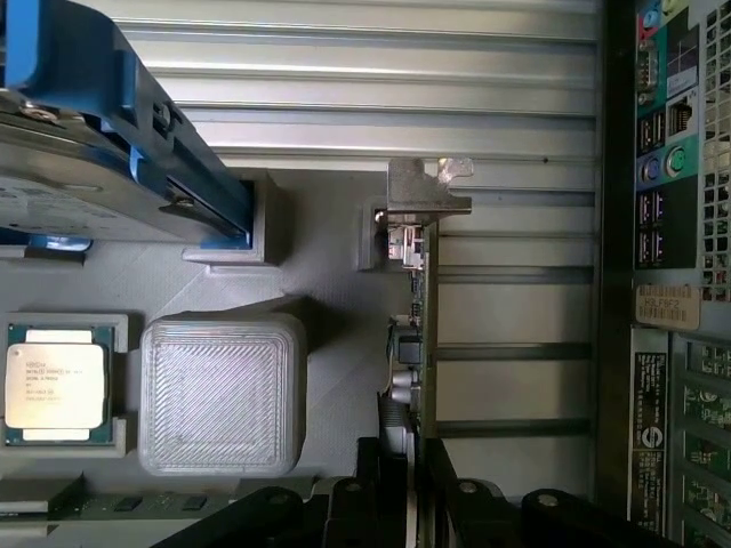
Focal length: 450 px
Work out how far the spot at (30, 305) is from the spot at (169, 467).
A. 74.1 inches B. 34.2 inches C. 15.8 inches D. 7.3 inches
D.
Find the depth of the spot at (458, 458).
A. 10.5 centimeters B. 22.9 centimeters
B.
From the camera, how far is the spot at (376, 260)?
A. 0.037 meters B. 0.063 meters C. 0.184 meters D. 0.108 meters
C.
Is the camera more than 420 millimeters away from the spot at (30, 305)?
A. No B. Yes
A.
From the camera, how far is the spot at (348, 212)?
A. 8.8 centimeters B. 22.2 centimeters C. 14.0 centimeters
B.
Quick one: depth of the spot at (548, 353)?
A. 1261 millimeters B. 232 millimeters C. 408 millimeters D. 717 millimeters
B.
